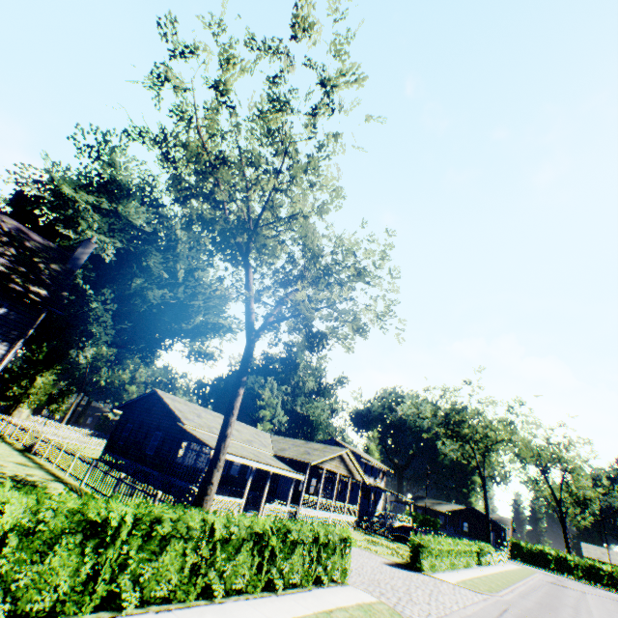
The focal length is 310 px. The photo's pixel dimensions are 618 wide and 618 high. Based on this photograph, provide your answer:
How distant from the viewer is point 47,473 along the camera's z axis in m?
17.3

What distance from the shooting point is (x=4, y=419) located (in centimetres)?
3067

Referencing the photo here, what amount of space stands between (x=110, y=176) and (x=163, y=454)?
34177mm

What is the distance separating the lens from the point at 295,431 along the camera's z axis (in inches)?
2571

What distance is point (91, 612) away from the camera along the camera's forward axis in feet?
19.6

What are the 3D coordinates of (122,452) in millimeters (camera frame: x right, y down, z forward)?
(-15552, 11935, 25719)

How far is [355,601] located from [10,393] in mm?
43992

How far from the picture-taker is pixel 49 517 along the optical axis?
210 inches

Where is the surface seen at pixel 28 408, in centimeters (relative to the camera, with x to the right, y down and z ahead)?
(-3314, 1181, 3650)

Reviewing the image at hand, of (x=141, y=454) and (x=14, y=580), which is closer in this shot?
(x=14, y=580)

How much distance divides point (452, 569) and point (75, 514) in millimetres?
27341

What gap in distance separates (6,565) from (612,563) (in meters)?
87.4

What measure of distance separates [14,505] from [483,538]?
8551cm

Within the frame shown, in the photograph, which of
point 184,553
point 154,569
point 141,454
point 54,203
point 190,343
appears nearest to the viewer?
point 154,569

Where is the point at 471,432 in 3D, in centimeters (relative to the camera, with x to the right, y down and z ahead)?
(2490, 1884, 4728)

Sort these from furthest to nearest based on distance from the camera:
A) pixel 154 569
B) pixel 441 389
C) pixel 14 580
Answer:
pixel 441 389 → pixel 154 569 → pixel 14 580

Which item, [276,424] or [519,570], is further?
[276,424]

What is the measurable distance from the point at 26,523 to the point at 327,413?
58.6m

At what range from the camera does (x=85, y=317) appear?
3784 cm

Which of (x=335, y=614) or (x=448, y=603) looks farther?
(x=448, y=603)

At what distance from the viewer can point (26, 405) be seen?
3641 cm

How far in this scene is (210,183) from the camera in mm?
14773

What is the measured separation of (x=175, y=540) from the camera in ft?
23.0
